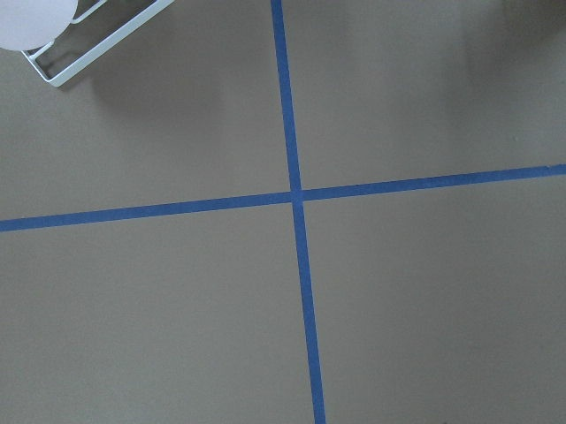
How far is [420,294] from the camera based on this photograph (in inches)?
14.58

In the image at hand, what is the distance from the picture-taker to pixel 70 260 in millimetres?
362

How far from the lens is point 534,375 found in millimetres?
371

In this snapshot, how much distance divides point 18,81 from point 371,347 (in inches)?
15.53

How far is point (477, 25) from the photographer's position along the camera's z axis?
1.238 ft

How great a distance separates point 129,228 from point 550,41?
42.1 cm

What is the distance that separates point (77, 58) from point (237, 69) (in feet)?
0.468

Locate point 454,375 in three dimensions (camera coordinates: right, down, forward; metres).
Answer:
(0.153, 0.145, 0.369)

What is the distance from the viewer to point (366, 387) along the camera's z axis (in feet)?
1.204

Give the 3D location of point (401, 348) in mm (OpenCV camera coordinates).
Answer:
(106, 120, 369)

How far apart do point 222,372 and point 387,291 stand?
0.163 metres

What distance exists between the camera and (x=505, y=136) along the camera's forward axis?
0.376m

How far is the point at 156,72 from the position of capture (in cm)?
36.8

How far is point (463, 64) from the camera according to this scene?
1.234 feet

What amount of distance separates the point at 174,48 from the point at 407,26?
8.34 inches

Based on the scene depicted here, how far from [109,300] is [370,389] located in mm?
245

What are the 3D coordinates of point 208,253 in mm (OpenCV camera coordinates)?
(-67, 35, 365)

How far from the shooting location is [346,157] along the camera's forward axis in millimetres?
371
